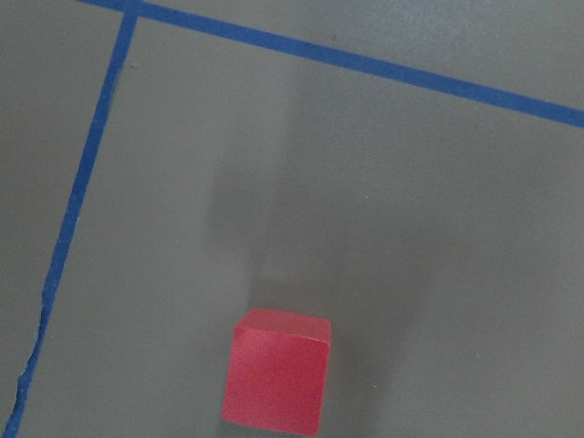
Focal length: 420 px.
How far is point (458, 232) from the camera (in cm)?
26.2
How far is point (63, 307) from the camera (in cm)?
28.0
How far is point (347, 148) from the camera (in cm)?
26.7
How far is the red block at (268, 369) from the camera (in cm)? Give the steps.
Real span ≈ 4.9 cm
Endpoints: (230, 363), (325, 378)
Span in pixels = √((325 - 230)² + (378 - 363)²) = 96 px
Depth = focal length · real span / span in pixels = 420 · 4.9 / 96 = 21.4 cm
